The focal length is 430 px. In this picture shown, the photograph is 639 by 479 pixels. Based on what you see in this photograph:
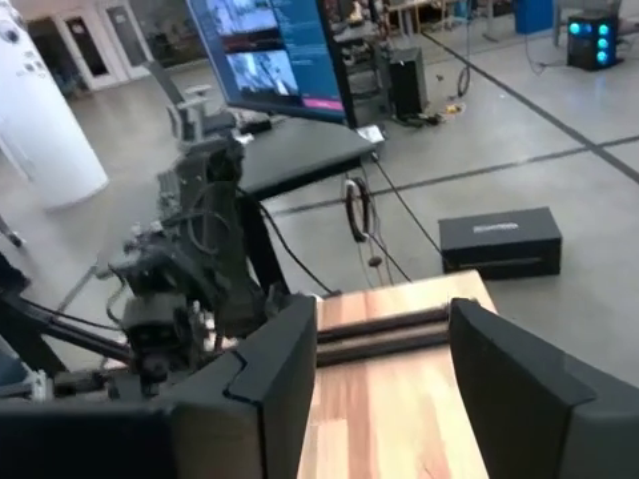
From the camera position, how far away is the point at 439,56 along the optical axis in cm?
553.3

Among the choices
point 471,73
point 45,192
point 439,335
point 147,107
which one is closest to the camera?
point 439,335

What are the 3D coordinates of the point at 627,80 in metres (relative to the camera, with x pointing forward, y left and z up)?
(3.686, -2.769, 1.430)

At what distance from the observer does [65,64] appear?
17.992ft

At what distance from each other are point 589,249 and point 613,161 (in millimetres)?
989

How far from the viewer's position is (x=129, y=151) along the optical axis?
509.7 centimetres

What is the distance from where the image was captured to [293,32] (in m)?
0.927

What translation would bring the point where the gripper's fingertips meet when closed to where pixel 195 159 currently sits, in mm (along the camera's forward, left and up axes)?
(513, 192, 133)

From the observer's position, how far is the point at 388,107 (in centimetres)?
418.2

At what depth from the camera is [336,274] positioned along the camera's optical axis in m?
2.385

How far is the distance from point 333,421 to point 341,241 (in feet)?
6.682

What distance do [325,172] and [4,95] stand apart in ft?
12.751

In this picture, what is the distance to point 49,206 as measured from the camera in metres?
4.402

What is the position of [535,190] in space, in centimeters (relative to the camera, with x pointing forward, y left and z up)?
(260.6, -135.1, 30.3)

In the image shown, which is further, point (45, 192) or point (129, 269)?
point (45, 192)

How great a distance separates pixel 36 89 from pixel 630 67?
18.000ft

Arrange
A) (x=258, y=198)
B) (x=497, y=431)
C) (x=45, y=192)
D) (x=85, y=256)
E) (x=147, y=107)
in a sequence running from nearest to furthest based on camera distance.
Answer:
1. (x=497, y=431)
2. (x=258, y=198)
3. (x=85, y=256)
4. (x=45, y=192)
5. (x=147, y=107)

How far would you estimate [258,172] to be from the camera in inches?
46.41

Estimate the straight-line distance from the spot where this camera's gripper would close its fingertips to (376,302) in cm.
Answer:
73.6

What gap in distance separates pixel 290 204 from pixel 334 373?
2.601 m

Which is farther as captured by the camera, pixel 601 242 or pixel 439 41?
pixel 439 41

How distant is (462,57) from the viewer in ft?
17.944

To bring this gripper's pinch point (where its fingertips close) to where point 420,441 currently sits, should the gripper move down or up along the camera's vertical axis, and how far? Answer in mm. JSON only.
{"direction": "down", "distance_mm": 258}

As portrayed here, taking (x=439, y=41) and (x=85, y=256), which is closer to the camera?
(x=85, y=256)

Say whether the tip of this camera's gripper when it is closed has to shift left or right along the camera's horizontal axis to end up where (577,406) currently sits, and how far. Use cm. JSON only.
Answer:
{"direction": "right", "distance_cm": 1.8}

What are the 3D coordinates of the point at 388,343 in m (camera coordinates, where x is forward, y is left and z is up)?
(0.723, -0.117, -0.177)

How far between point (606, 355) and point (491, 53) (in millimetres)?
4916
